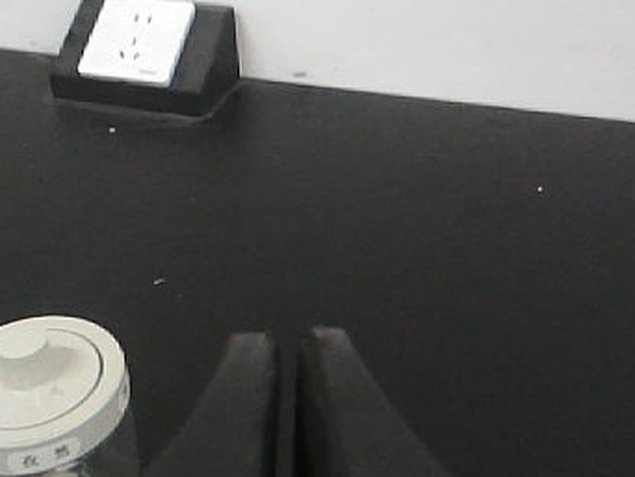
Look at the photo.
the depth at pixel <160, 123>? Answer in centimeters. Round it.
Approximately 76 centimeters.

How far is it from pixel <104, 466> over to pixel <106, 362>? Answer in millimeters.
Approximately 45 millimeters.

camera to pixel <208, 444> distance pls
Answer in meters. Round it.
Approximately 0.09 meters.

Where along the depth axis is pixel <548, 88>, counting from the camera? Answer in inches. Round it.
Approximately 30 inches.

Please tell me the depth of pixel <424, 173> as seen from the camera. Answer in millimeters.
Approximately 693 millimeters.

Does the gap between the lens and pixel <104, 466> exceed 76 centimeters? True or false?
False.

